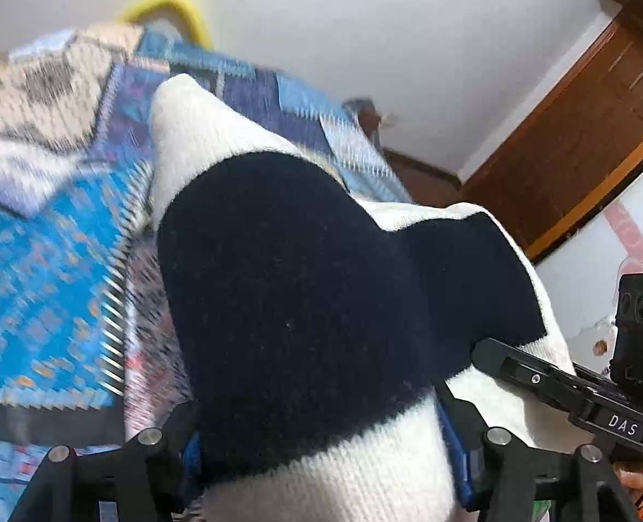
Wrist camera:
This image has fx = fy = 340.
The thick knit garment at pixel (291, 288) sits 9.9 centimeters from the camera.
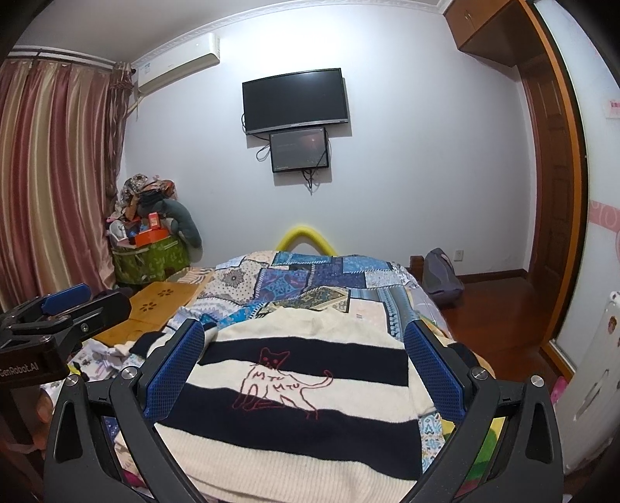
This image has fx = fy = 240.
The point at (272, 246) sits 180.5 centimeters from the camera.
